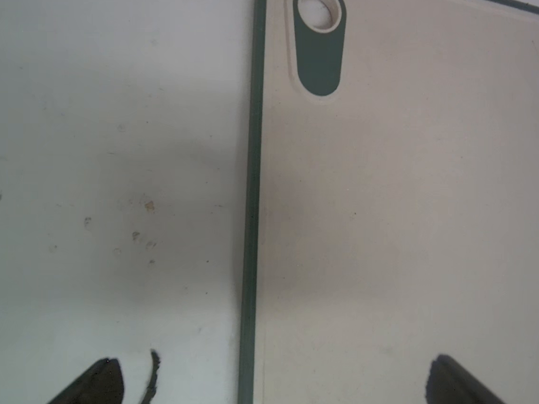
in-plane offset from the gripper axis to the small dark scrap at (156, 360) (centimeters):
5.6 to the left; 4.2 down
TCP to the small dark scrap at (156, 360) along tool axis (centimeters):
3.5
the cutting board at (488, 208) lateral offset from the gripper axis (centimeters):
13.3 to the right
